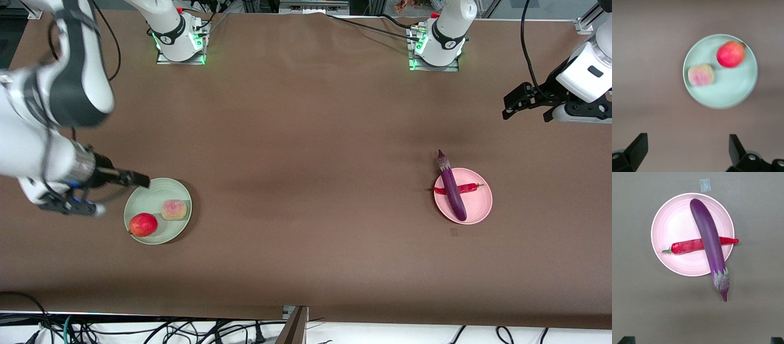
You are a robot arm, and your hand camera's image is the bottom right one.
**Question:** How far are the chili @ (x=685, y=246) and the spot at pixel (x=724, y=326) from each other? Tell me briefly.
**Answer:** Looks like 229 mm.

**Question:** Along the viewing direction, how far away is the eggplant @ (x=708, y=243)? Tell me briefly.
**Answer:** 510 mm or so.

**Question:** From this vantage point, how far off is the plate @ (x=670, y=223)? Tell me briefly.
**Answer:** 562 mm from the camera.

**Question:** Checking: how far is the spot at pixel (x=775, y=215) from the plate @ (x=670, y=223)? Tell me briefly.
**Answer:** Looks like 259 mm.

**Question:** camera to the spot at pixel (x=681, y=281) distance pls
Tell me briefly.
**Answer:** 586 mm, roughly.

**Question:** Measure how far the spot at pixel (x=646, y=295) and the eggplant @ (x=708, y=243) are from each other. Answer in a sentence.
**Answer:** It comes to 220 mm.

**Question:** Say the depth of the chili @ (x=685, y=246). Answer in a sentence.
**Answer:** That's 552 mm.

